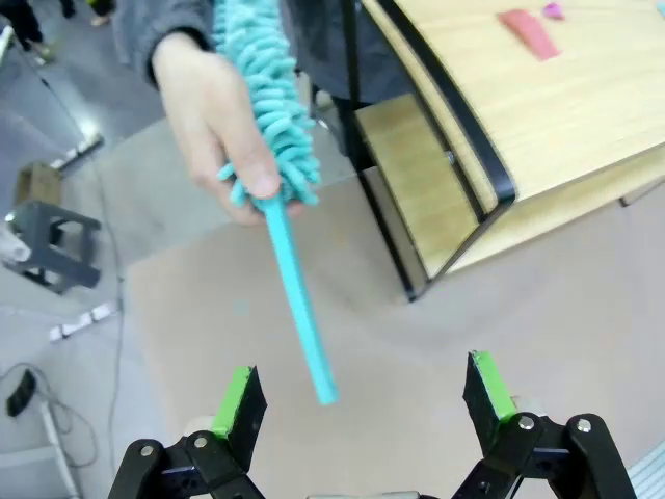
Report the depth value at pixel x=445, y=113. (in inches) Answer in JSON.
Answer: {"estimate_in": 7.0}
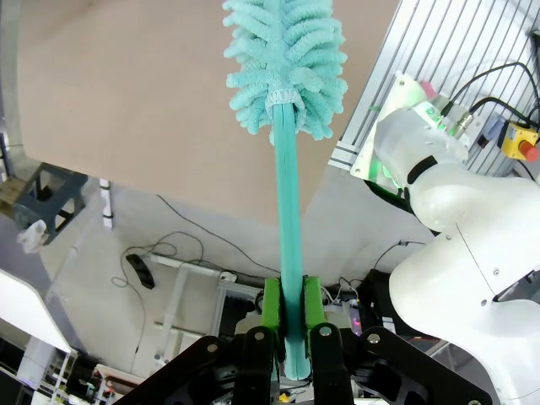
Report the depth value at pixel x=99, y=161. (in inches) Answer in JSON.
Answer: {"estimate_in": 19.6}
